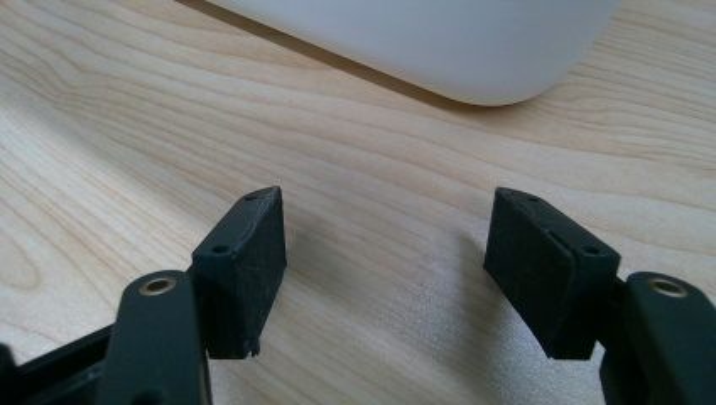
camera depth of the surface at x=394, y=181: 120 millimetres.
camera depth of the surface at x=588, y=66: 146 millimetres.
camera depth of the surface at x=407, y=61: 121 millimetres.
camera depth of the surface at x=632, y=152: 126 millimetres.
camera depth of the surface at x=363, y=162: 123 millimetres.
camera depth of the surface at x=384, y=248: 109 millimetres.
